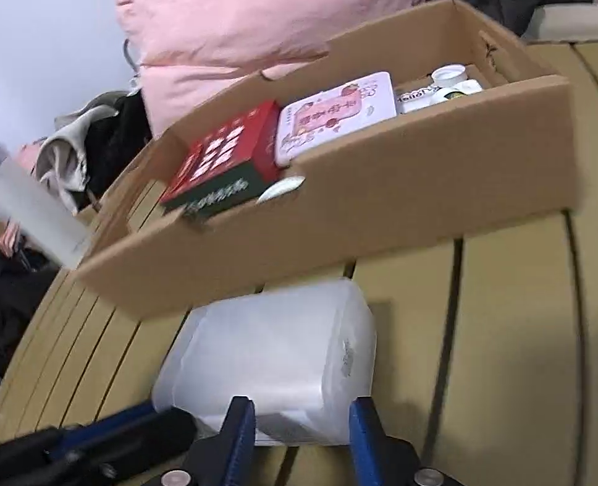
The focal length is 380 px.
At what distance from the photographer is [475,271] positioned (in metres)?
0.16

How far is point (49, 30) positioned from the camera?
3.148ft

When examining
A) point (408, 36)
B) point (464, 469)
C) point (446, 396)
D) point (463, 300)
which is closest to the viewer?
point (464, 469)

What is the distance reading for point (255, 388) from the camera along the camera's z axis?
0.418 ft

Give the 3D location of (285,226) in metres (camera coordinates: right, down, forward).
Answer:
(-0.007, -0.008, 0.187)

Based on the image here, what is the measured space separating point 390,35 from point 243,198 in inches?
7.46

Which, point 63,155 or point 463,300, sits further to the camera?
point 63,155

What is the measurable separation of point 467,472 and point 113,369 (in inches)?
10.17

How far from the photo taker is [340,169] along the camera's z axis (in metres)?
0.16

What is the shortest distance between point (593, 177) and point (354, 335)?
159 millimetres

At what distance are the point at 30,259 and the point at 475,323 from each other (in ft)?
4.25

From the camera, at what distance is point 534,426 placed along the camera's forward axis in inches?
4.09

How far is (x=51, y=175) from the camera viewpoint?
0.68 m

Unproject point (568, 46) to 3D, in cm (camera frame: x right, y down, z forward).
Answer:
(24.6, -20.0, 25.6)

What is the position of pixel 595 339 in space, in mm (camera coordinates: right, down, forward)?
(115, 31, 111)

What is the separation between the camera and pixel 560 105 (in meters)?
0.12

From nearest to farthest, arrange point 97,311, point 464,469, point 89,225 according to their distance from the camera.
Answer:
point 464,469
point 97,311
point 89,225

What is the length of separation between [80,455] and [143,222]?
1.179ft

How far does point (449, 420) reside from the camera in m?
0.12

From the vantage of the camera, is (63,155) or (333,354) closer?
(333,354)

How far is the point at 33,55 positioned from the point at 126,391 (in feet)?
4.80

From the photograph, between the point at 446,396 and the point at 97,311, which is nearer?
the point at 446,396

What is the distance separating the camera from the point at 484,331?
5.51 inches
